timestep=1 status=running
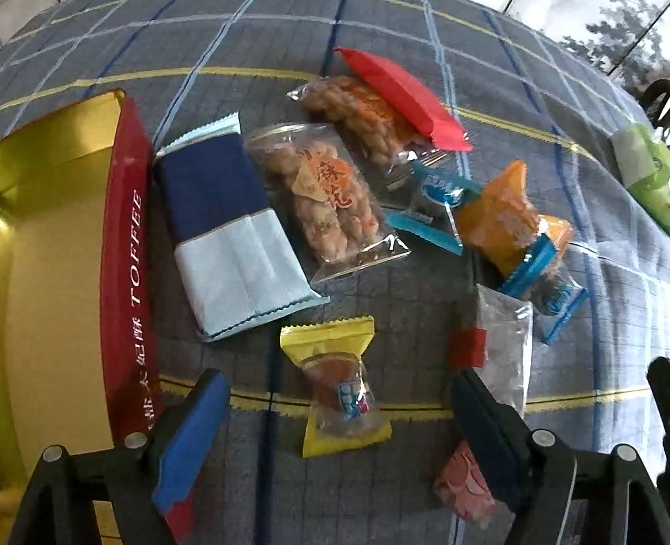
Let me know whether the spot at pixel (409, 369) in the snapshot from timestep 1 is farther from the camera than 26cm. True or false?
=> False.
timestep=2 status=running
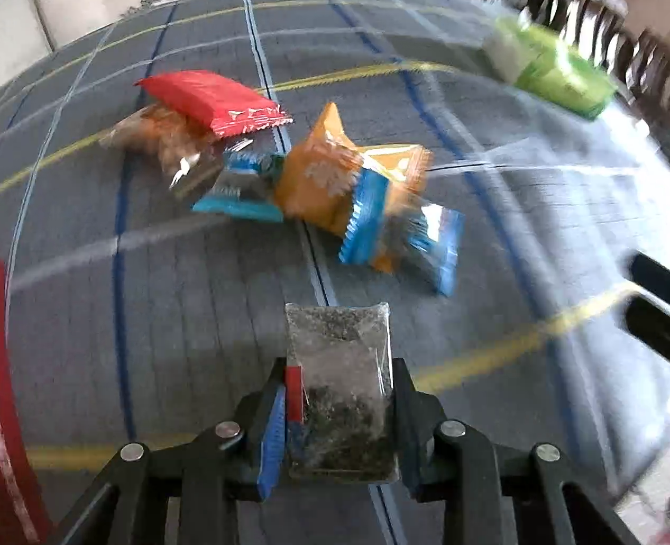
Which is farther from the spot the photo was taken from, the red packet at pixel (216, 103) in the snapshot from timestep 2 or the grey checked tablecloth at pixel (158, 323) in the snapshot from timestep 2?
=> The red packet.
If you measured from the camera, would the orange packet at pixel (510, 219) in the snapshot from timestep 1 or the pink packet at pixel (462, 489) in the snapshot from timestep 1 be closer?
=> The pink packet.
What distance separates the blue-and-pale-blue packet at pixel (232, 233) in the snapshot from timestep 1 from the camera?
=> 14.5cm.
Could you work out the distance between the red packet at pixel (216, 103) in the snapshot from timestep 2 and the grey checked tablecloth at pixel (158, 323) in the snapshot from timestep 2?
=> 12.3cm.
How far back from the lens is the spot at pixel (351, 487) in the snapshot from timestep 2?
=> 11.1cm.
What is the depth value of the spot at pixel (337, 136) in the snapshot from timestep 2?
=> 14.1cm.
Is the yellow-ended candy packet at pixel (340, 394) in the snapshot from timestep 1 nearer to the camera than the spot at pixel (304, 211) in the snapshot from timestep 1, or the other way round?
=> The yellow-ended candy packet at pixel (340, 394) in the snapshot from timestep 1.
